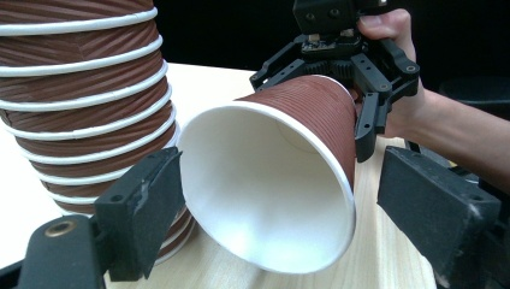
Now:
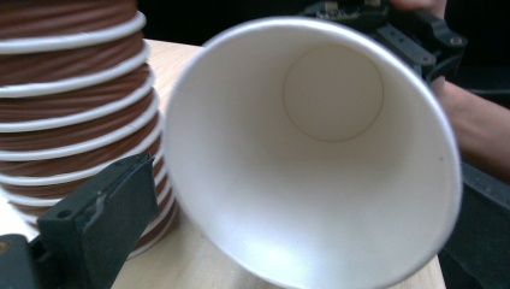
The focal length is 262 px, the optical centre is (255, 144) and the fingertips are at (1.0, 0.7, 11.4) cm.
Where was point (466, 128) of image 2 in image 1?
[450, 133]
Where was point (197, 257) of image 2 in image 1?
[215, 261]
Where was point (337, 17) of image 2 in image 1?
[317, 48]
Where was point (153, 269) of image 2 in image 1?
[178, 272]
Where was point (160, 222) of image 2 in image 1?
[182, 232]
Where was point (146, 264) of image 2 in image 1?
[172, 268]
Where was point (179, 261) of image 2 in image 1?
[200, 266]
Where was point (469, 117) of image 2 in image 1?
[453, 123]
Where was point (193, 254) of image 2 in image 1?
[211, 260]
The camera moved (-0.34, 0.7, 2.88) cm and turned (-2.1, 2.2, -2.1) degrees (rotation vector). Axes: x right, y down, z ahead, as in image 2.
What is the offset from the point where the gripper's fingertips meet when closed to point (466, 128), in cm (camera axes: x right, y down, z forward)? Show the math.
Same point in image 1: (450, 133)
Lens distortion: small
With the camera's turn undone = (450, 133) rotated by (2.1, -2.2, 2.1) degrees = (436, 131)
Parallax in x = 436 - 466 = -30 px
Pixels from centre = 436 - 255 = 181 px
Depth = (focal length · move right - pixels from centre · move ahead) / parallax = (262 · (-0.34) - 181 · 2.88) / (-30) = (-89.08 - 521.28) / (-30) = -610.36 / (-30) = 20.3 cm
Right of the camera ≈ 16.5 cm
Down from the camera ≈ -1.3 cm
From the fingertips = (right, down, depth) - fingertips = (16.5, -1.3, 20.3) - (1.0, 0.7, 11.4) = (15.5, -2.0, 8.9) cm
Between the fingers? no
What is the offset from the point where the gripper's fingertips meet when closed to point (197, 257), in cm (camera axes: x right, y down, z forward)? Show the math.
Same point in image 1: (215, 261)
Lens distortion: small
With the camera's turn undone = (215, 261) rotated by (2.1, -2.2, 2.1) degrees = (201, 249)
Parallax in y = 249 - 257 = -8 px, too small to triangulate
Depth by eye ≈ 16.6 cm
Right of the camera = (x - centre x) · depth / focal length = (197 - 255) · 16.6 / 262 = -3.7 cm
Down from the camera = (y - centre y) · depth / focal length = (257 - 144) · 16.6 / 262 = 7.2 cm
From the fingertips = (right, down, depth) - fingertips = (-3.7, 7.2, 16.6) - (1.0, 0.7, 11.4) = (-4.7, 6.5, 5.2) cm
Between the fingers? no
